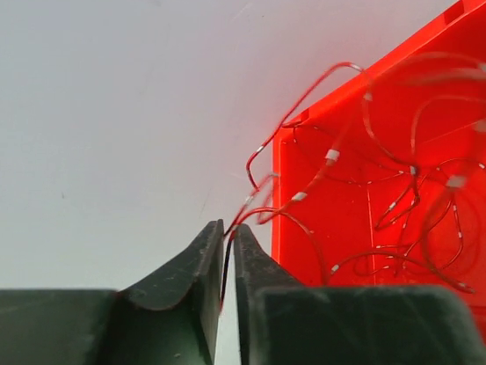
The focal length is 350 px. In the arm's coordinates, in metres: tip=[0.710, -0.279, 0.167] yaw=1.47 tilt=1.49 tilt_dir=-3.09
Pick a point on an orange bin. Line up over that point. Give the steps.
Orange bin: at (480, 26)
Going straight down, the gripper lands at: (411, 263)
Gap right in the image ≈ 0.095 m
Gap up in the image ≈ 0.053 m
Image right, in the arm's axes = (cos(yaw), sin(yaw)) = (cos(1.47), sin(1.47)) = (0.101, 0.995)
Image up, in the arm's axes = (-sin(yaw), cos(yaw)) = (-0.995, 0.101)
Move = gap right * image right + gap up * image up = 0.095 * (0.101, 0.995) + 0.053 * (-0.995, 0.101) = (-0.043, 0.100) m
New position = tip + move = (0.710, -0.279) + (-0.043, 0.100) = (0.667, -0.179) m
Distance to move = sqrt((-0.043)^2 + 0.100^2) = 0.109 m
Lined up already (within 0.02 m)? 0.109 >= 0.02, so no
